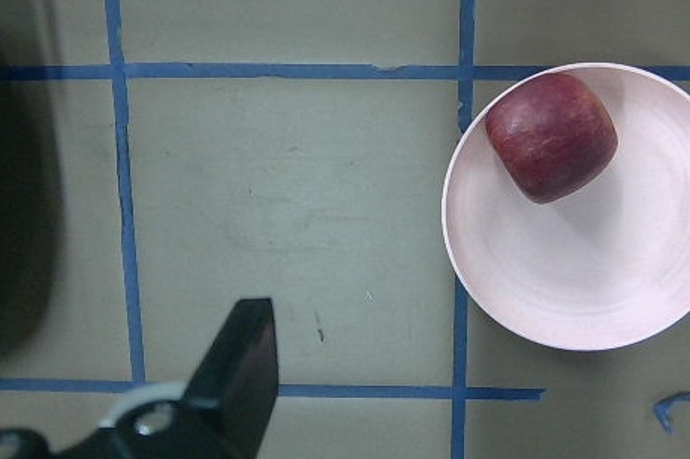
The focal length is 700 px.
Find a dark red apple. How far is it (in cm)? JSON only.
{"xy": [551, 136], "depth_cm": 40.3}
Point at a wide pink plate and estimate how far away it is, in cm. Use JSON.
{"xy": [632, 266], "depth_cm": 49.2}
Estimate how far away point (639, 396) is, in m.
0.519
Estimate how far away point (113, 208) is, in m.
0.497
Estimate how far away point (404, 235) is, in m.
0.498
